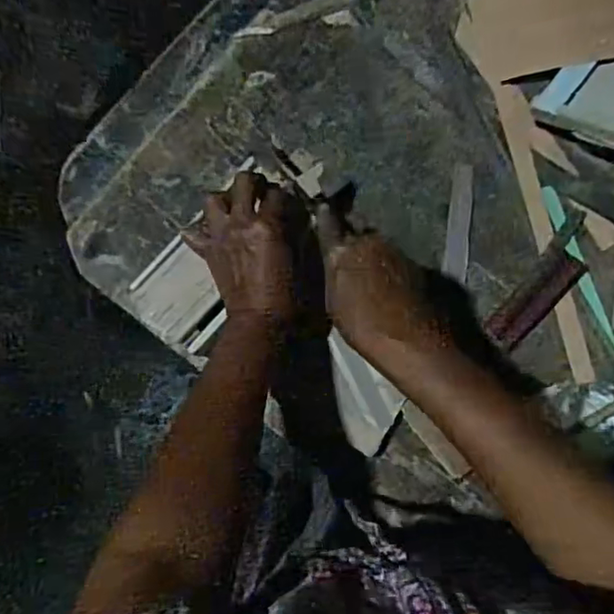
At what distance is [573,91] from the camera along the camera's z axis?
21.65 inches

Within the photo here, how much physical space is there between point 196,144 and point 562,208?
35.0cm

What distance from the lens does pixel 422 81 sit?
22.77 inches

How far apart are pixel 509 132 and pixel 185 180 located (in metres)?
0.309

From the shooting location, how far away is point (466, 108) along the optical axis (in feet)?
1.881

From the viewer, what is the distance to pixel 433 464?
1.698 ft

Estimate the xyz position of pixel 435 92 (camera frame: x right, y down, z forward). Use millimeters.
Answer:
(123, -200, 577)

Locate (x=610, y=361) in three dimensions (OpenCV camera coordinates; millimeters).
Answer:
(276, 50, 523)

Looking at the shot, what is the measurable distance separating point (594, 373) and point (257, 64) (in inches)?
16.91

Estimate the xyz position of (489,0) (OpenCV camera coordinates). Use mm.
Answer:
(179, -296, 601)

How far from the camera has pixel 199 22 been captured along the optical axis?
0.619m

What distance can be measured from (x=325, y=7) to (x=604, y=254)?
1.167ft

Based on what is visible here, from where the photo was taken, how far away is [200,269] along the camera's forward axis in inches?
19.24

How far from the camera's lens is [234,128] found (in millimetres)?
589

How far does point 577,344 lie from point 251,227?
0.311 meters

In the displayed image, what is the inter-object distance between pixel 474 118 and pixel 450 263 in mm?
141

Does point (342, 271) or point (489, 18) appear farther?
point (489, 18)

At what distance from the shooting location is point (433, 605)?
240mm

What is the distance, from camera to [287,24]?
1.987 ft
